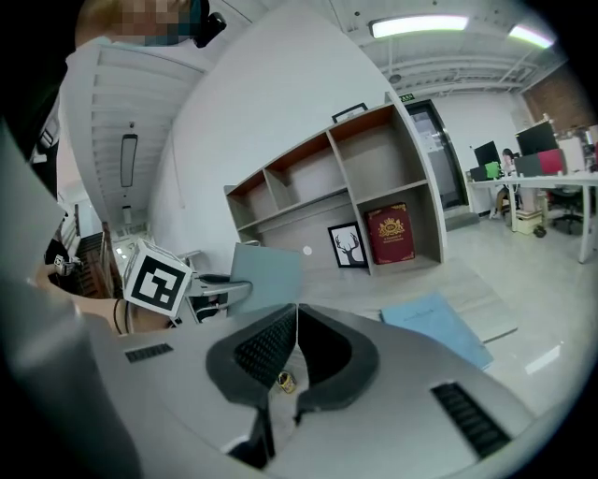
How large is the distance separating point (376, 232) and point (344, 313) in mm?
520

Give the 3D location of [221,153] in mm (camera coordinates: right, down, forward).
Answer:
(-563, -594, 860)

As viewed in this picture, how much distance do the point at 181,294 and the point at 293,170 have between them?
26.19 inches

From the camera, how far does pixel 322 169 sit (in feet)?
1.958

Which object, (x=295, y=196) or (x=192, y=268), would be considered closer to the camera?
(x=295, y=196)

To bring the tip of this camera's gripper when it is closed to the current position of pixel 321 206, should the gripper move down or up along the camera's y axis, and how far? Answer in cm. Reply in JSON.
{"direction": "up", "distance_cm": 18.9}

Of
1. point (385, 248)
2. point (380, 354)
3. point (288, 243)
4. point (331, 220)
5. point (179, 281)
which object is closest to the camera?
point (380, 354)

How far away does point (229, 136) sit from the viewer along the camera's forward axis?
0.794 meters

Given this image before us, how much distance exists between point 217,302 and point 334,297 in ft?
1.179

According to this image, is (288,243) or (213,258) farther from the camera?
(213,258)

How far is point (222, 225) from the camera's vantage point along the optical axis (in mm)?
1028

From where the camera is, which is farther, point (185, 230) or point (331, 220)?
point (185, 230)

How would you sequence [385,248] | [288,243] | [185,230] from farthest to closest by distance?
[185,230], [288,243], [385,248]

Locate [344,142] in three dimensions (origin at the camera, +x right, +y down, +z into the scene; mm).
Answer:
(188, -398, 523)

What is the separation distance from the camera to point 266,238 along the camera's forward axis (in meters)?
0.839

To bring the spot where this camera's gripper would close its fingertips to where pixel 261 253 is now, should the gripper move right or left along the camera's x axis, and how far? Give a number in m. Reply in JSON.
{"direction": "left", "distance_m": 0.066}

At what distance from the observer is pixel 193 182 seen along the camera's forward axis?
112.1 centimetres

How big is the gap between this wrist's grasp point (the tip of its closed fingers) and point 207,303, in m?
0.159

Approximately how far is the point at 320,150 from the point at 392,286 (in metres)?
0.603

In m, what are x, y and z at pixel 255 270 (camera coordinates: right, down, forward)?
(-0.083, 0.065, 0.255)

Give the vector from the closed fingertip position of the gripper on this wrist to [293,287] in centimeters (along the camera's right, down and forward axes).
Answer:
(-0.7, 6.3, 20.1)

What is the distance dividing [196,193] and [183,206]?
1.340 ft

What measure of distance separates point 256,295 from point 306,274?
48.0cm

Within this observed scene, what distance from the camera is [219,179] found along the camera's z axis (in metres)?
0.929

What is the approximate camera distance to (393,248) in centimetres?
49.9

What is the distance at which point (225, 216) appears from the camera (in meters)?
0.985

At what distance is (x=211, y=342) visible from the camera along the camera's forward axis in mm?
47
